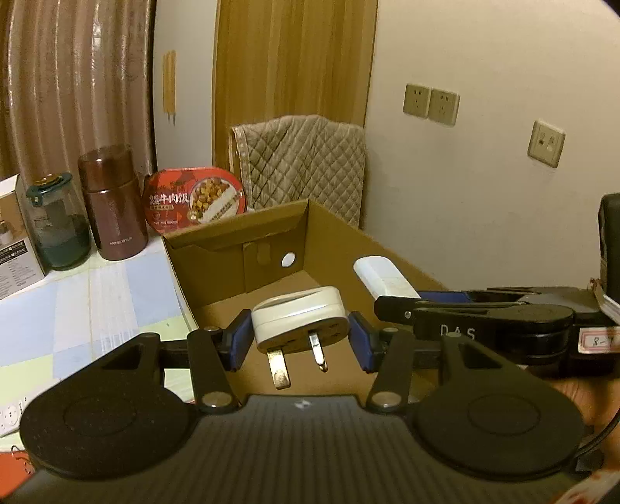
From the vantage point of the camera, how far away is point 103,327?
0.33 m

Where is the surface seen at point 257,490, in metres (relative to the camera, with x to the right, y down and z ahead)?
(-0.007, 0.041, 0.035)

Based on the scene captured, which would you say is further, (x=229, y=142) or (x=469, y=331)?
(x=229, y=142)

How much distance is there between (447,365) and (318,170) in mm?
715

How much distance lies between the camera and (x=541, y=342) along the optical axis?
79mm

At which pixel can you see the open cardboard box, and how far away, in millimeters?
[232,228], 354 millimeters

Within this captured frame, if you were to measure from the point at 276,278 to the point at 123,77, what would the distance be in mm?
1254

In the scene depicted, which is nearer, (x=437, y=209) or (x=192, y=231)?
(x=192, y=231)

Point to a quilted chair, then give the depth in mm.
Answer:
(302, 163), 704 mm

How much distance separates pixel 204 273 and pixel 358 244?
20.1 centimetres

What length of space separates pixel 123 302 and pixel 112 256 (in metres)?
0.12

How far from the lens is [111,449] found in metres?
0.04

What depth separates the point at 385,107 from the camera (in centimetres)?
78.7

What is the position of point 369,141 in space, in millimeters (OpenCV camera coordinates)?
(217, -340, 880)

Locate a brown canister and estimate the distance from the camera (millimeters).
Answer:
(112,205), 413 millimeters

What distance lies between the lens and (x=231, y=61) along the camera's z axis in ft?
1.72

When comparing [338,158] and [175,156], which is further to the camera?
[175,156]

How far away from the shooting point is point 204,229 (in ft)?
1.09

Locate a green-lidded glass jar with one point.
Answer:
(54, 225)

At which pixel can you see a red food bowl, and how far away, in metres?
(195, 199), 0.520 metres

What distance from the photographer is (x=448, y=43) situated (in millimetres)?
549

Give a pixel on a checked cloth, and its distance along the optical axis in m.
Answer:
(97, 298), 0.369 m

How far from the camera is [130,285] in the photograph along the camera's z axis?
1.332ft
